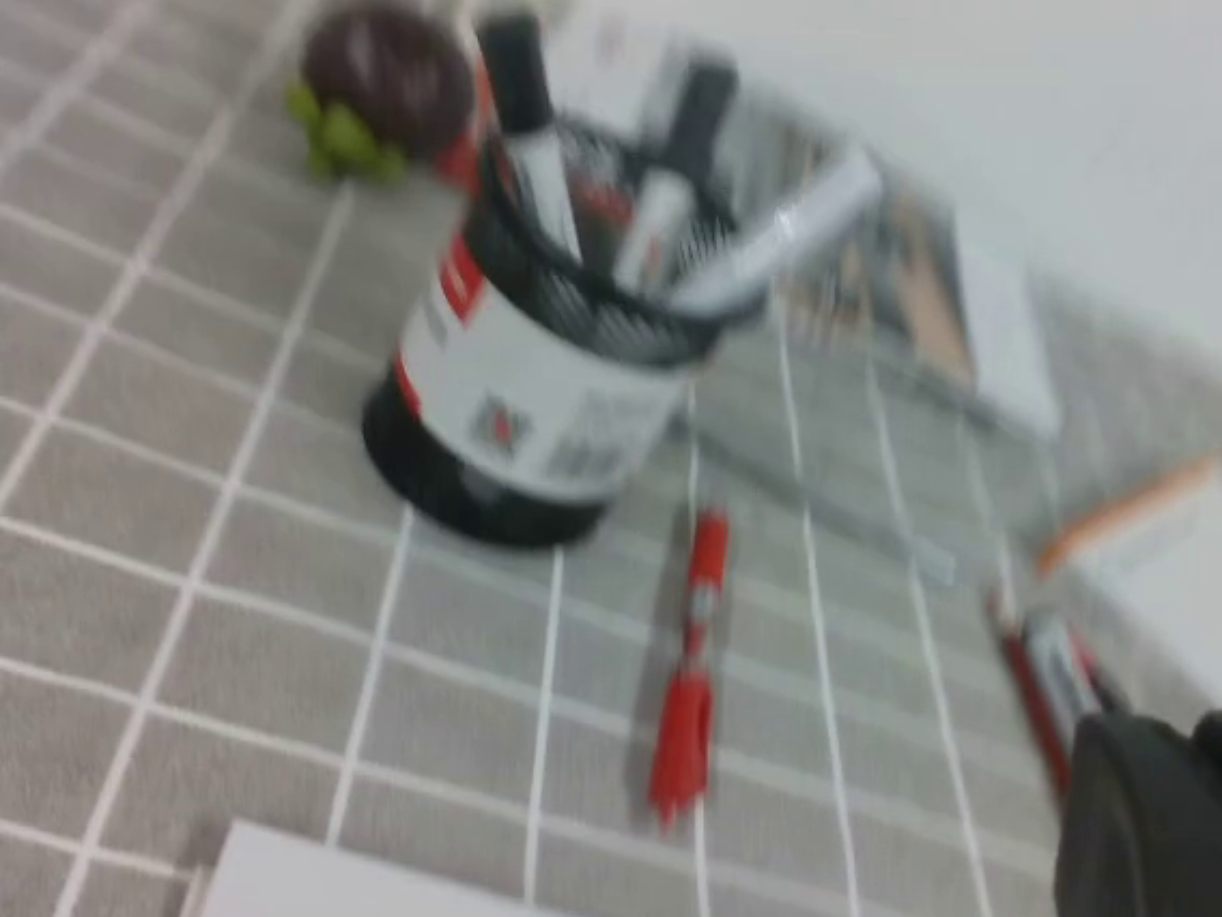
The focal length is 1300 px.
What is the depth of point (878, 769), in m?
0.406
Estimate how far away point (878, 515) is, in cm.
50.8
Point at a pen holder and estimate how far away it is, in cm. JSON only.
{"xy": [532, 386], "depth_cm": 35.2}
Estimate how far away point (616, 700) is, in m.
0.371
